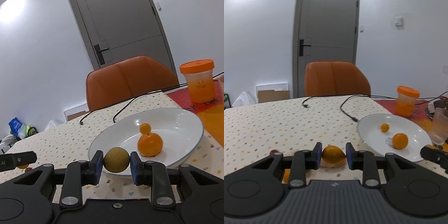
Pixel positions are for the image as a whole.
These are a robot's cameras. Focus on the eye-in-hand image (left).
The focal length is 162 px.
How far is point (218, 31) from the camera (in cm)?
71.4
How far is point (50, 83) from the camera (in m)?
1.74
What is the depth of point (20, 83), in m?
1.71
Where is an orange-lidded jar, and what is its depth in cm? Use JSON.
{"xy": [199, 80], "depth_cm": 37.5}
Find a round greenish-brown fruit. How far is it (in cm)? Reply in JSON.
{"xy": [115, 163], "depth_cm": 12.5}
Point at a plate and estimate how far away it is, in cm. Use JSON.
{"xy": [184, 120], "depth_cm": 29.0}
